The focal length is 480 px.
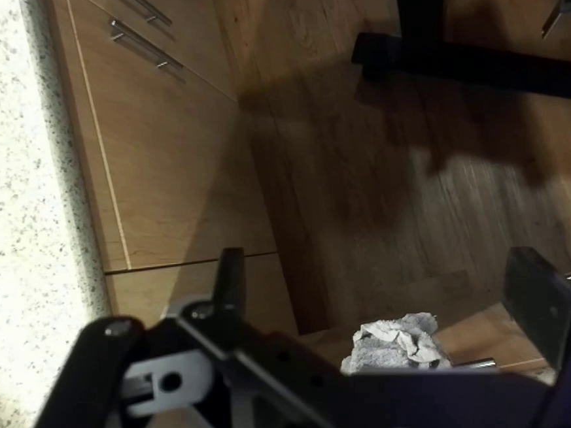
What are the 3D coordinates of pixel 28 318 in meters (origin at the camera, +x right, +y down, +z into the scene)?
(-0.275, 0.112, 0.513)

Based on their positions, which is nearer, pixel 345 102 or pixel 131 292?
pixel 131 292

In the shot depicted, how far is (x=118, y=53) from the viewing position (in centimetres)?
74.3

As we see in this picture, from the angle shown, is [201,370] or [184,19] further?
[184,19]

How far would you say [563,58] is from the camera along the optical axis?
3.766ft

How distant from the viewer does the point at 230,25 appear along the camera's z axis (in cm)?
139.6

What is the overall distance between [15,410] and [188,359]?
510 mm

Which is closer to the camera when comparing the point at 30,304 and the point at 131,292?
the point at 30,304

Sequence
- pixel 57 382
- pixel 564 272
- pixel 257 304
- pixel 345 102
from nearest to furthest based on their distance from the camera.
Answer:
pixel 57 382 < pixel 257 304 < pixel 564 272 < pixel 345 102

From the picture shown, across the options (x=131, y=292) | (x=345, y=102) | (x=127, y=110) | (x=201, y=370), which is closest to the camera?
(x=201, y=370)

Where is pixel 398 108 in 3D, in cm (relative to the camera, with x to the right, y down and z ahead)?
(29.5, -27.5, 125.4)

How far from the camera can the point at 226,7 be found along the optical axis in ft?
4.60

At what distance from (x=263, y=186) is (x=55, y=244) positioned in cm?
86.9

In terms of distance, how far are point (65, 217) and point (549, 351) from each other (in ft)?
1.59

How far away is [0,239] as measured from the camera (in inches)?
20.80

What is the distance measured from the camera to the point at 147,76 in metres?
0.81

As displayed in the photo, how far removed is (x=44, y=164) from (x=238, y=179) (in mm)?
604

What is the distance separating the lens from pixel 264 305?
40.85 inches

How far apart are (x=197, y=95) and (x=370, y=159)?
1.623ft

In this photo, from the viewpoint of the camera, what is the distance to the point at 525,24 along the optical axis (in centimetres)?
117.5

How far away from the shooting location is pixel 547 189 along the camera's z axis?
114.6cm

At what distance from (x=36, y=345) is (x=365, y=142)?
961 mm

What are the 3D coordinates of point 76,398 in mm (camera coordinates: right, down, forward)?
(-38, 34, 87)
